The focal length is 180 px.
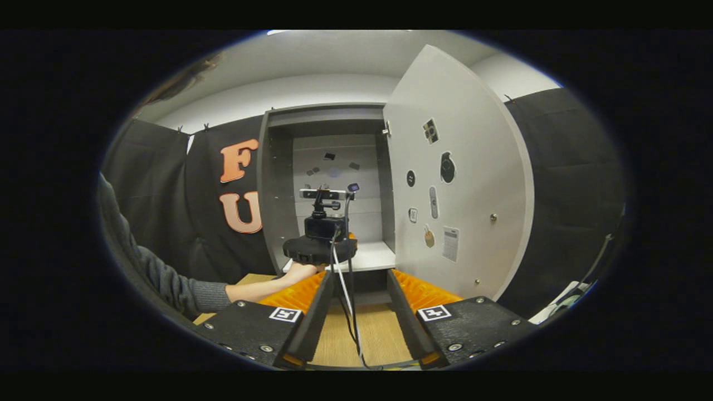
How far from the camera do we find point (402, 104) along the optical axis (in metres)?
0.34

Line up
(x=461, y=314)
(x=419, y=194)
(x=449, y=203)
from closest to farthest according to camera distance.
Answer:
1. (x=461, y=314)
2. (x=449, y=203)
3. (x=419, y=194)

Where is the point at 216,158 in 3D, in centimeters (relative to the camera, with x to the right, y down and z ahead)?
(-98.3, -36.8, 90.9)

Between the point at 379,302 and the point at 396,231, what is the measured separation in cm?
37.3

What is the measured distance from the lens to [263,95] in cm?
101.5

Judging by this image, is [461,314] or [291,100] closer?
[461,314]

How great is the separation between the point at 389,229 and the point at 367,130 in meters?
0.49

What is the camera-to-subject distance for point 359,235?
0.87 meters

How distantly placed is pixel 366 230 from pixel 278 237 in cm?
43.7

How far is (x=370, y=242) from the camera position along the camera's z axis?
2.751 feet

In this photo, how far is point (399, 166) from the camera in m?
0.44

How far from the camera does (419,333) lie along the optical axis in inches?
2.32

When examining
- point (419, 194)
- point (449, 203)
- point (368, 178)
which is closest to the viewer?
point (449, 203)

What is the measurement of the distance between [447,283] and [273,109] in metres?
0.72

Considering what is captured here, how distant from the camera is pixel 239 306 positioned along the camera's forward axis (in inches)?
2.62

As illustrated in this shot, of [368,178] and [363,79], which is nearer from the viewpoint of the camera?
[368,178]

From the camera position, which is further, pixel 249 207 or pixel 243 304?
pixel 249 207

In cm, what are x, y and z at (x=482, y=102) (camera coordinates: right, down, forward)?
(13.4, -12.6, 12.5)

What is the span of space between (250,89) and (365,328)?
190.3 cm

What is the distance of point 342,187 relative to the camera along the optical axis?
85.2 cm

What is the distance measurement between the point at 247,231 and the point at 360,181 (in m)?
0.83

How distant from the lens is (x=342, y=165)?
83.9cm

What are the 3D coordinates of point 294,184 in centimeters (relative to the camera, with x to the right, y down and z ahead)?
(-30.6, -11.3, 82.4)
